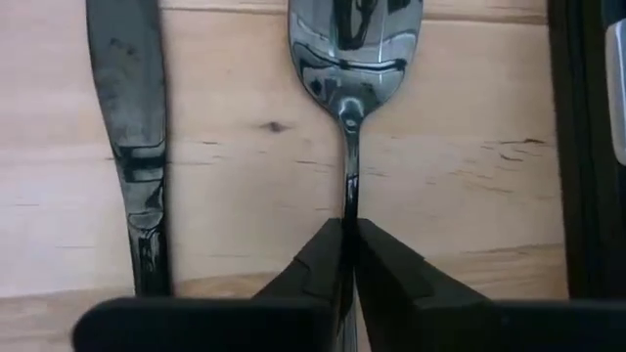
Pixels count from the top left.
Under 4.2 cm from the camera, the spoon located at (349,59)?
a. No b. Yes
a
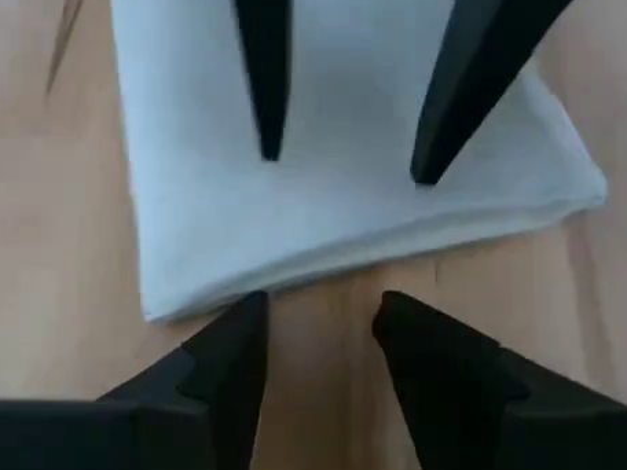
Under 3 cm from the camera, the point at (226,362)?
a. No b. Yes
a
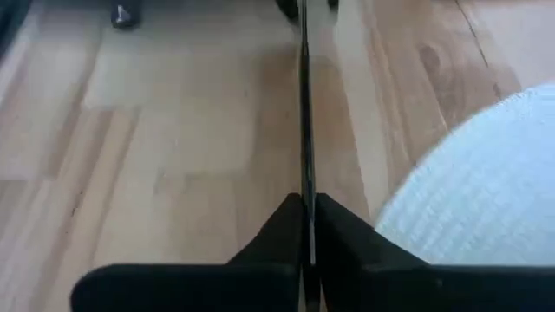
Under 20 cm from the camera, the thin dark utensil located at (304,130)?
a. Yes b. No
a
